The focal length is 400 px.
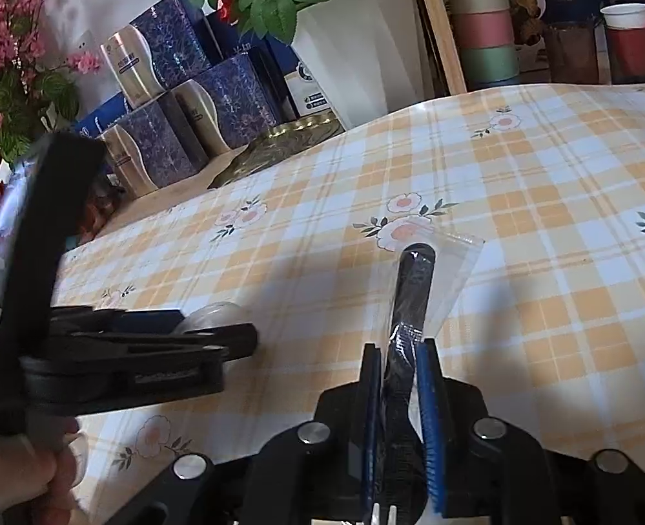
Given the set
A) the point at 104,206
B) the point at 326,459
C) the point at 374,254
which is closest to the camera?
the point at 326,459

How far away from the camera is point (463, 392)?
0.091 meters

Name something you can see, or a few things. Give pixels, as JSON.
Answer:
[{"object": "clear wrapper", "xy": [410, 310]}]

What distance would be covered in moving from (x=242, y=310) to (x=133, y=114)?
0.584 meters

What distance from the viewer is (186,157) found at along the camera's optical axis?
70.1cm

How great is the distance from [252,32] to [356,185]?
46.9cm

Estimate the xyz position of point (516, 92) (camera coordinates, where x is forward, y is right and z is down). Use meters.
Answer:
(0.362, 0.202, -0.185)

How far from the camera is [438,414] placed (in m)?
0.081

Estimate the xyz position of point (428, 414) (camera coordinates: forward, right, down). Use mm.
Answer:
(83, 23, 35)

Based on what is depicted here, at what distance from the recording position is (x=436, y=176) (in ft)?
0.998

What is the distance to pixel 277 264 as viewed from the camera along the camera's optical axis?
295 mm

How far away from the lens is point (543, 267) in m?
0.188

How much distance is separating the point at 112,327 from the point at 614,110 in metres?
0.439

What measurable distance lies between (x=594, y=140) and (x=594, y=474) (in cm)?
29.3

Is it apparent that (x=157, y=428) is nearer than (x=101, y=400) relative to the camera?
No

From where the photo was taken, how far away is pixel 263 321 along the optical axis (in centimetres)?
25.1

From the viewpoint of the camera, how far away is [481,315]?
7.24 inches

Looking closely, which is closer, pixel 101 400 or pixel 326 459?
pixel 326 459
